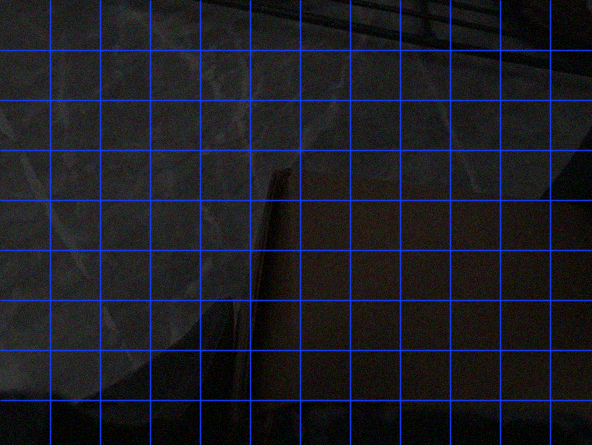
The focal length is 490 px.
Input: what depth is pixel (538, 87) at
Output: 286 mm
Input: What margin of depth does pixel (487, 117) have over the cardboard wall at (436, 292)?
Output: 179 mm
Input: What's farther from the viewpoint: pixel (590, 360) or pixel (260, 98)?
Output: pixel (260, 98)
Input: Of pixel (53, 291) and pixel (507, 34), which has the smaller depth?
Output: pixel (53, 291)
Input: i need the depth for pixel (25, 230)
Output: 182 mm
